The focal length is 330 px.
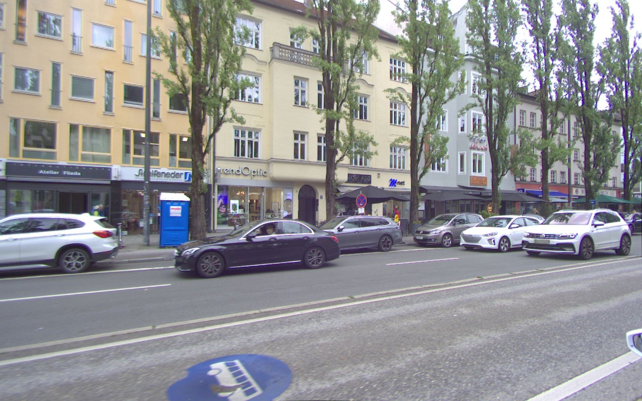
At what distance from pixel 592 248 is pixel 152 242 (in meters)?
17.0

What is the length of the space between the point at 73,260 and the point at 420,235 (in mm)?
13231

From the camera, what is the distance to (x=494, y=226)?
13360mm

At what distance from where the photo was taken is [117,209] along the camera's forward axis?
19.2 m

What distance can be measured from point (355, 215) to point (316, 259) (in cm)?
628

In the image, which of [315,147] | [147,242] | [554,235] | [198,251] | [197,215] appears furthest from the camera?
[315,147]

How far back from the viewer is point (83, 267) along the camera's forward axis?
9.27m

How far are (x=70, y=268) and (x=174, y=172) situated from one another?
12.3m

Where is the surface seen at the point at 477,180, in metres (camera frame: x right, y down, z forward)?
(15.01, -2.09, 32.04)

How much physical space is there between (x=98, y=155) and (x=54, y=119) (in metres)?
2.59

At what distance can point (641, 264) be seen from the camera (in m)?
8.25

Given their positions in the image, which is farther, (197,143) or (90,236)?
(197,143)

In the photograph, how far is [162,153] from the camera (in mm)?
20293

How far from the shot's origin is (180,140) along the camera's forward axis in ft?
78.0

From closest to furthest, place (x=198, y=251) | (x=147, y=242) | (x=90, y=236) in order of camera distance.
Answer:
(x=198, y=251) < (x=90, y=236) < (x=147, y=242)

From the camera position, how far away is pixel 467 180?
104ft

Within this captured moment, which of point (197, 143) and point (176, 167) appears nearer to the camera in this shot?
point (197, 143)

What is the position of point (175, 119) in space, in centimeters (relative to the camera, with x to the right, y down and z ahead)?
(-931, -502, 2067)

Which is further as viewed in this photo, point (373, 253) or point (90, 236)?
point (373, 253)

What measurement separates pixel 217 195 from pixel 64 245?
42.1 ft

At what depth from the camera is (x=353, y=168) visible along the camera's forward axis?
26549 mm

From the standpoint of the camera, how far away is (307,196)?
2847 centimetres

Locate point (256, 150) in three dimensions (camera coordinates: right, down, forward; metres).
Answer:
(-4.70, -3.53, 23.24)
